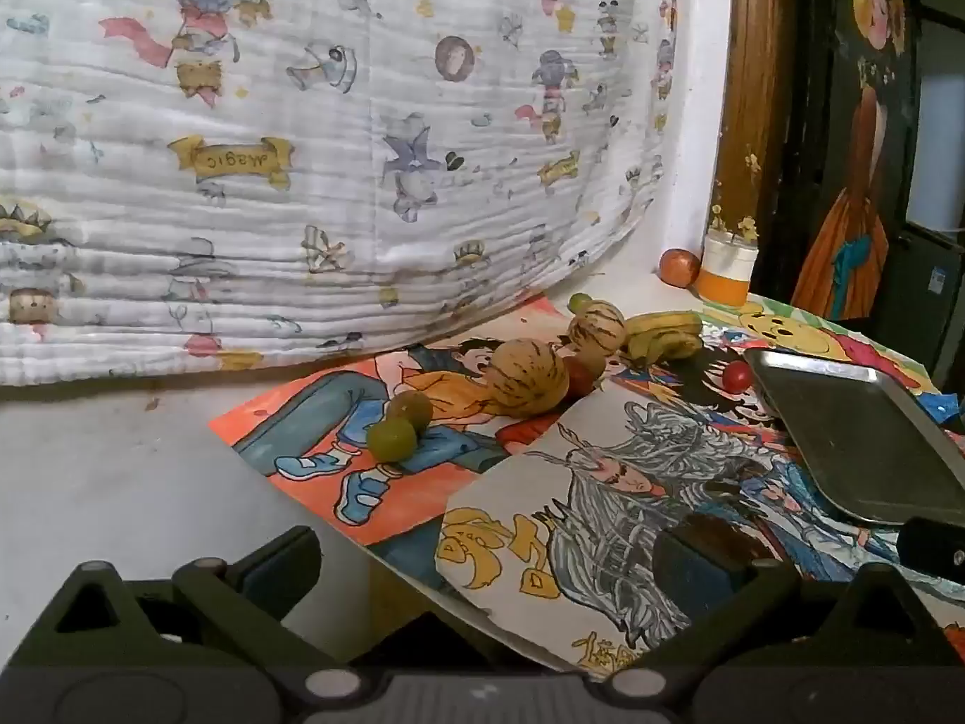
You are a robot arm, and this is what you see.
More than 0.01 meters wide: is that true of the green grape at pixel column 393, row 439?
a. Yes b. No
a. Yes
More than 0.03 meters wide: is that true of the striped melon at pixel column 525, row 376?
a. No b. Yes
b. Yes
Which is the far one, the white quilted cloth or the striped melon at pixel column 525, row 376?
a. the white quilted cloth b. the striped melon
b. the striped melon
